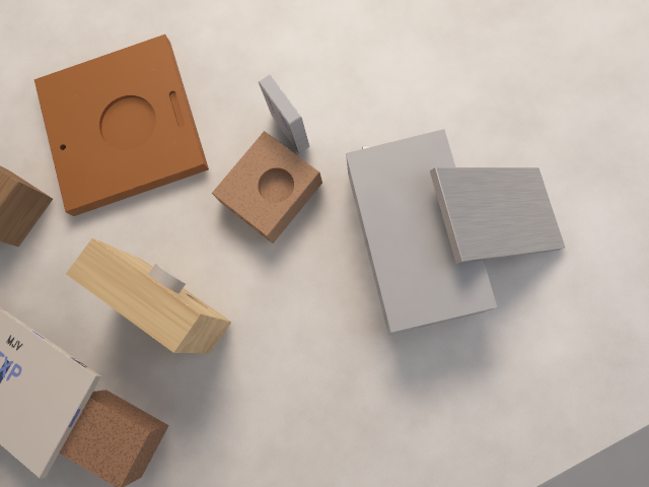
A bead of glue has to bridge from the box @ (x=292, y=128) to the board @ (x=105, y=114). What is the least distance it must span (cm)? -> 6 cm.
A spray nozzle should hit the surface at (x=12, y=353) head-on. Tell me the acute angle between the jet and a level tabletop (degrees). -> 74 deg.
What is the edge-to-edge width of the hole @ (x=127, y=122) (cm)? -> 5 cm.
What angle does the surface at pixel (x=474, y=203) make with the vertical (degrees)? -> 54 deg.
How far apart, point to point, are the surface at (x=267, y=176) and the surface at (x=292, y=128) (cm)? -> 5 cm.
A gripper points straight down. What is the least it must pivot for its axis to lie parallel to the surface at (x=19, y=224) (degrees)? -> 0 deg.
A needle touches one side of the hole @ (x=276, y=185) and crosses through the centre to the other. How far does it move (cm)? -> 3 cm.
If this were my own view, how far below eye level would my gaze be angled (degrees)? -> 78 deg.
